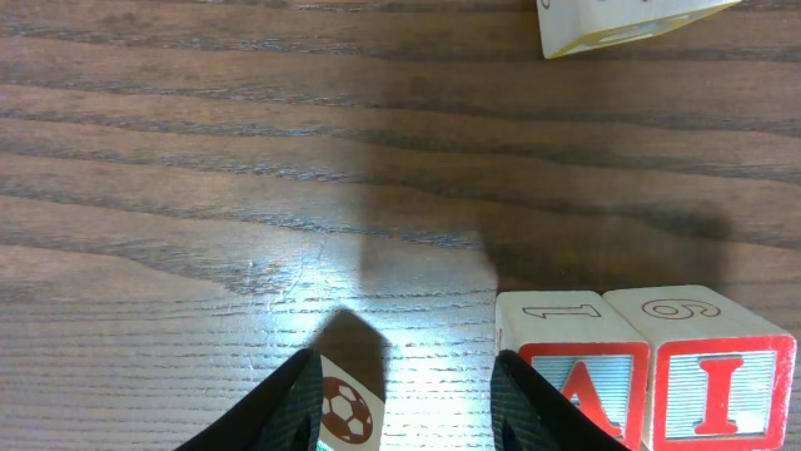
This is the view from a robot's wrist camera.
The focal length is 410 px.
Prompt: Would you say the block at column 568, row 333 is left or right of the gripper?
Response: right

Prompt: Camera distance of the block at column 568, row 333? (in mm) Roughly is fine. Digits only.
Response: 92

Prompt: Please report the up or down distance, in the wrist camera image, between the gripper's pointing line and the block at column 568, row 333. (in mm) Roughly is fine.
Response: 9 up

